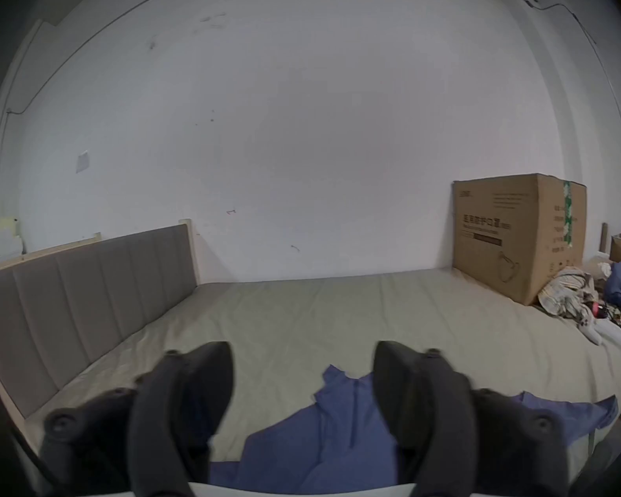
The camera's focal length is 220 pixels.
(1) Range to the spot at (406, 230)?
Solution: 1137 mm
(2) Which is closer to the camera if you compare the spot at (315, 76) and the spot at (141, 207)?
Solution: the spot at (315, 76)
(3) Checking: how far is the spot at (452, 221) from my camera right now?
Solution: 1122 mm
(4) I'd like the distance from the camera to the spot at (152, 159).
Solution: 1078 mm
